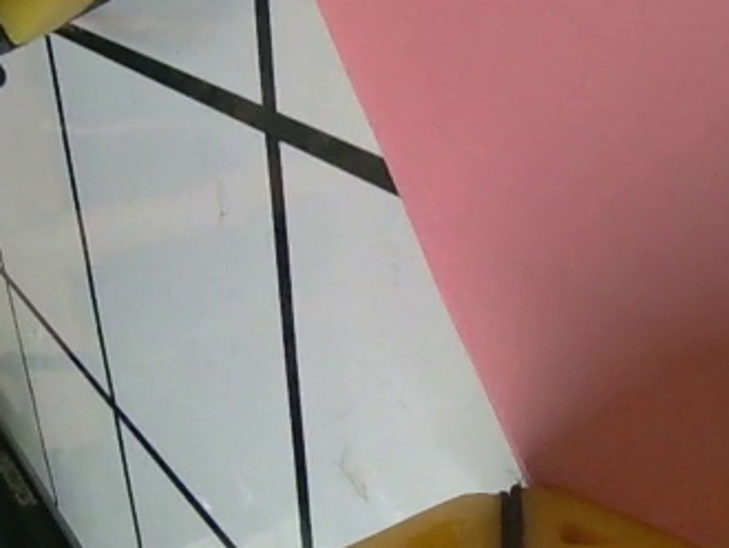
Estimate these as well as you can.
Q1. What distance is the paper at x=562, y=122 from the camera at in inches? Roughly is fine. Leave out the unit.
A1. 3

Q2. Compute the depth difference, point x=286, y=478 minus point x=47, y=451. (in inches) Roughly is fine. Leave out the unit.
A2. -8

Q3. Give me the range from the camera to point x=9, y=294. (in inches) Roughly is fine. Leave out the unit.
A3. 13

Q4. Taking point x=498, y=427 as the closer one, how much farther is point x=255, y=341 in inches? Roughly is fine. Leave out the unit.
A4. 2

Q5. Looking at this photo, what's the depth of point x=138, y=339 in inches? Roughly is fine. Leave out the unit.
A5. 8

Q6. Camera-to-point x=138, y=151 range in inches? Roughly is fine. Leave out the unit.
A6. 7

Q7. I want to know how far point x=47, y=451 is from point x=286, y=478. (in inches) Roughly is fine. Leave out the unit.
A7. 9

